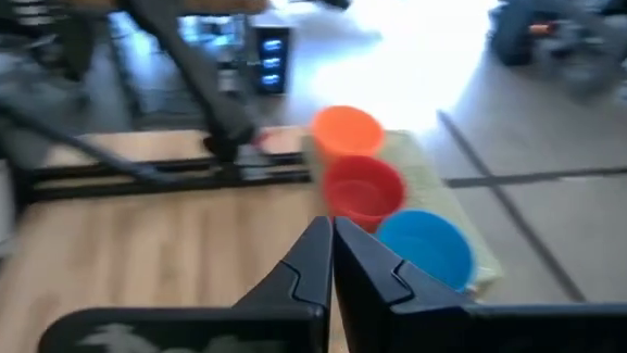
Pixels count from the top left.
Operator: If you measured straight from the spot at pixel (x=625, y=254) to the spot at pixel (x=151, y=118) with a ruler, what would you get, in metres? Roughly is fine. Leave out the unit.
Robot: 2.7
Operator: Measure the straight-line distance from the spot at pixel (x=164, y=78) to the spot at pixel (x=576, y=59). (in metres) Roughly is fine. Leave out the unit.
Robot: 3.7
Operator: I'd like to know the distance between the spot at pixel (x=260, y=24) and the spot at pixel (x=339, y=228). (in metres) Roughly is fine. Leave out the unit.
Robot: 2.3
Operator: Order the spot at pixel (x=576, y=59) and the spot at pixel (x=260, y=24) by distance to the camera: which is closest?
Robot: spot at pixel (x=260, y=24)
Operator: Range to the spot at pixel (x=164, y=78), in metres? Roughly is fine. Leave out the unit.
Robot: 2.2
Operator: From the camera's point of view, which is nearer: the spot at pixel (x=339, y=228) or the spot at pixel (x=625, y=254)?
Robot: spot at pixel (x=339, y=228)
